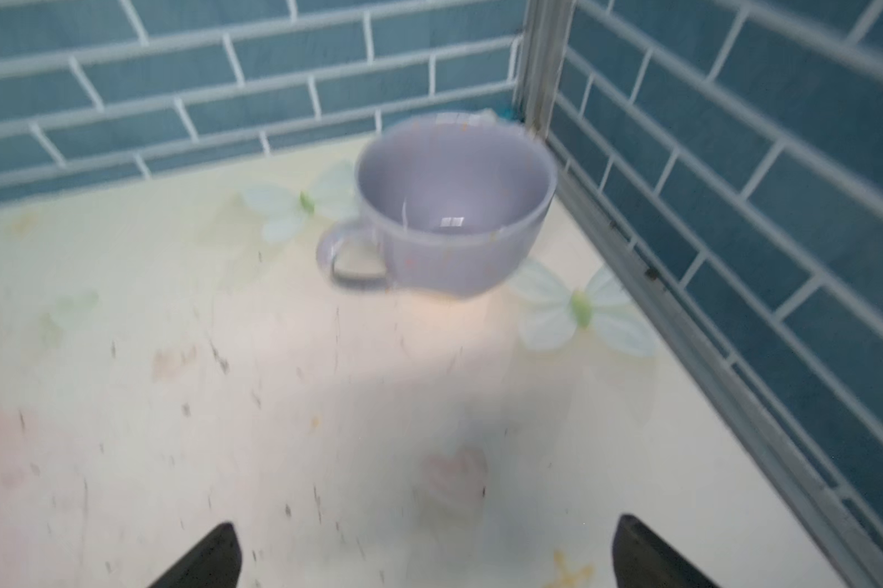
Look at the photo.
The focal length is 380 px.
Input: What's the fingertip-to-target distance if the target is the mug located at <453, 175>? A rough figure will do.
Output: Approximately 0.24 m
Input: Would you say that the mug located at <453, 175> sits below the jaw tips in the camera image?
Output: No
